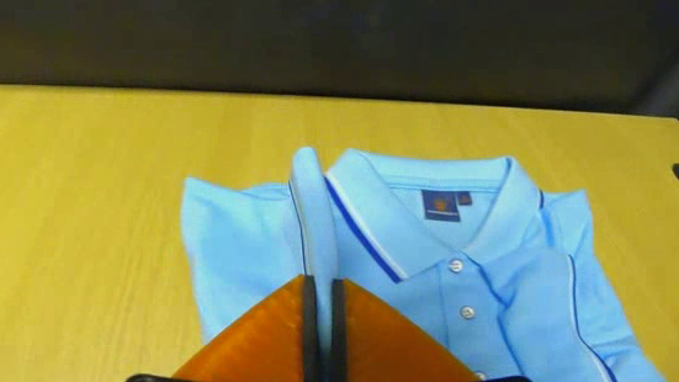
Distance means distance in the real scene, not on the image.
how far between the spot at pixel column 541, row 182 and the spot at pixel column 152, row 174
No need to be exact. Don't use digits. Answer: Twenty-nine centimetres.
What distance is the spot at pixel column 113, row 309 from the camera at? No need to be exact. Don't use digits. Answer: Seventeen centimetres.
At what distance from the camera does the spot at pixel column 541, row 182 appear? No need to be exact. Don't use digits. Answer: Twenty-nine centimetres.
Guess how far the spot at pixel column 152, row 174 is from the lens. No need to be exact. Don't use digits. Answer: Twenty-four centimetres.
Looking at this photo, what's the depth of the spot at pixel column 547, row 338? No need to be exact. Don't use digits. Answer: Eighteen centimetres.
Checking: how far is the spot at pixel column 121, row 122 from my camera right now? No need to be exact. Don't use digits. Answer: Twenty-eight centimetres.
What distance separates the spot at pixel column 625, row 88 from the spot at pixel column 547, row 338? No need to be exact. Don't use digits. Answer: Thirty-nine centimetres.
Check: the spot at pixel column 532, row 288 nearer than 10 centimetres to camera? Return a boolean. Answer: False
